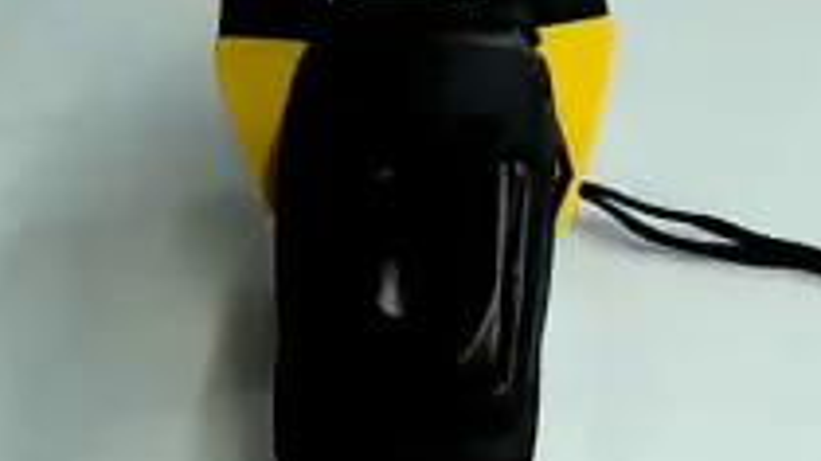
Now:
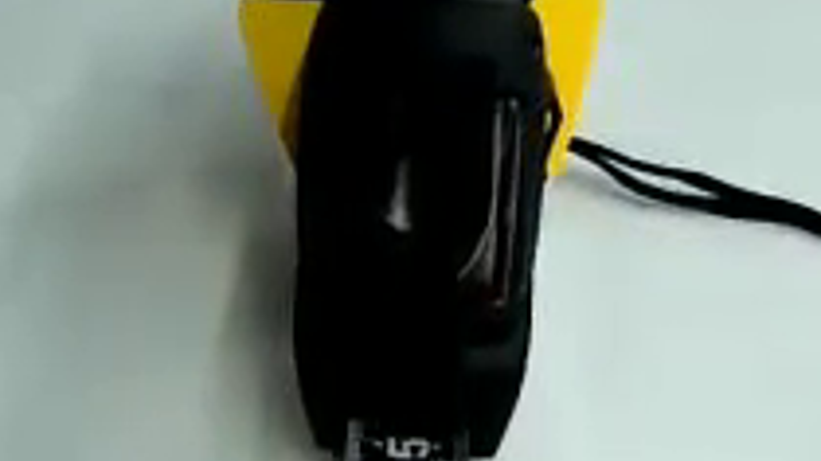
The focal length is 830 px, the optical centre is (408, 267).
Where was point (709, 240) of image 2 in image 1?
[724, 286]
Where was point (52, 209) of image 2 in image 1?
[32, 252]
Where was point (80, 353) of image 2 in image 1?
[59, 411]
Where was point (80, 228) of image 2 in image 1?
[60, 273]
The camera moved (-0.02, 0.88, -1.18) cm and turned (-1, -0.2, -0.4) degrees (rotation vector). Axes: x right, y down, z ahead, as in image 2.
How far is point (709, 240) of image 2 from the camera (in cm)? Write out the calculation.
Match in image 1: (724, 286)
Lens distortion: too large to triangulate
Depth: about 23.8 cm
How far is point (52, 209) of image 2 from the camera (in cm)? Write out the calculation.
Match in image 1: (32, 252)
Lens distortion: too large to triangulate
Depth: about 23.4 cm
